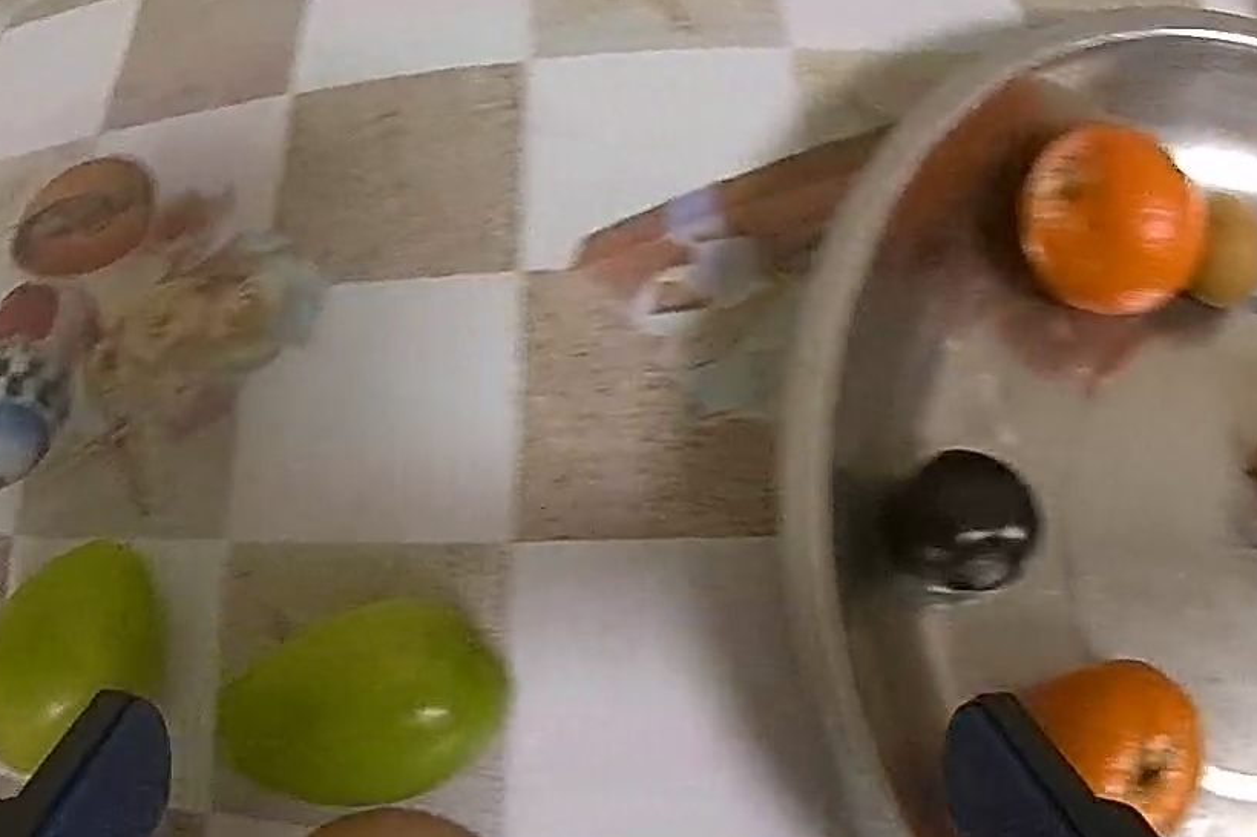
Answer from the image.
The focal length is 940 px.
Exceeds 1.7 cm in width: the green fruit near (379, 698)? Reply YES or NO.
YES
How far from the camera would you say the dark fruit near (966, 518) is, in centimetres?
15.6 cm
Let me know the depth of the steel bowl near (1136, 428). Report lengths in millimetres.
173 mm
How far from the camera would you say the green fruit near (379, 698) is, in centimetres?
15.2 cm
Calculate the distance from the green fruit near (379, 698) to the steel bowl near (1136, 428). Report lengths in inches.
6.4 in
